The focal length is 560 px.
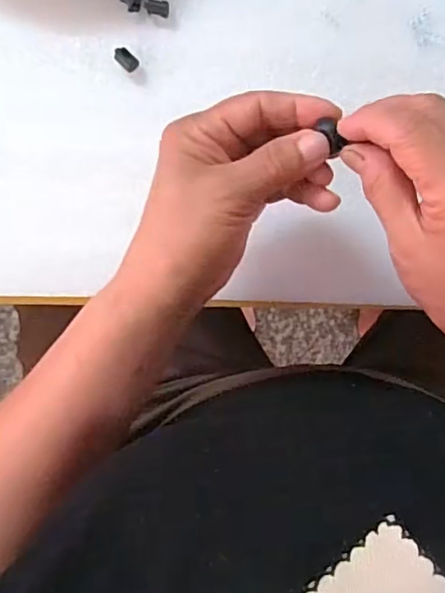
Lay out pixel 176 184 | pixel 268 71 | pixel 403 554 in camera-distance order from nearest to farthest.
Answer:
pixel 403 554 → pixel 176 184 → pixel 268 71

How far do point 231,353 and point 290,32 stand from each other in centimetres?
26.9

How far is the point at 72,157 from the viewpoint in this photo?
0.380 meters

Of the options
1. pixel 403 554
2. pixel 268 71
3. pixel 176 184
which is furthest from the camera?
pixel 268 71

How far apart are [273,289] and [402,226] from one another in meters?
0.137

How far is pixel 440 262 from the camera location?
24.1 cm

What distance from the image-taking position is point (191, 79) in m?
0.372

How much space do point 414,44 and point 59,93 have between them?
0.232 meters

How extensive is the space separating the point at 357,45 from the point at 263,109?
5.13 inches

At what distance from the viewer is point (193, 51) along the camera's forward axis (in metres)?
0.371

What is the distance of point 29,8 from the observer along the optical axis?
36.6 cm

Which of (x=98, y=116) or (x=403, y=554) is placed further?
(x=98, y=116)

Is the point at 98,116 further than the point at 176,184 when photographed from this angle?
Yes

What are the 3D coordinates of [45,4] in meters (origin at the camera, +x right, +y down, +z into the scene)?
(-0.102, -0.178, 0.366)

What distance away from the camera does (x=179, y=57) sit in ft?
1.219

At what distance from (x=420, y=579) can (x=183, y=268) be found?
17.0cm

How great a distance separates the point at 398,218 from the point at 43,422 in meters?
0.208

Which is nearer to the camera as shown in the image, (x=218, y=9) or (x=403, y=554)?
(x=403, y=554)

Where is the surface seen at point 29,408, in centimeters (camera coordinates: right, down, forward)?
(-9.6, 5.8, 31.1)

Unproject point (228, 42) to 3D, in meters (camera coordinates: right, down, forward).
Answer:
(0.007, -0.165, 0.368)

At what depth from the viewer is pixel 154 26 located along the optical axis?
37.1 centimetres

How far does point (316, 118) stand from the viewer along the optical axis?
27.8 centimetres

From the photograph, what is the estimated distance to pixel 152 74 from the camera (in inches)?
14.70
